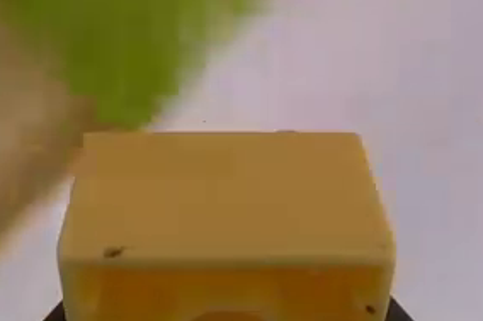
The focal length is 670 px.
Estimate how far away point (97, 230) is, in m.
0.070
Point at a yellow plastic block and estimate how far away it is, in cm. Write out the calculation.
Location: (227, 259)
Opposite edges: (65, 304), (386, 304)
Apparent span = 386 - 65 = 321 px
Actual span ≈ 3.4 cm
Distance = focal length × actual span / apparent span = 670 × 3.4 / 321 = 7.1 cm
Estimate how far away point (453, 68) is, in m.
0.203
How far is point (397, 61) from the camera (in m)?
0.191
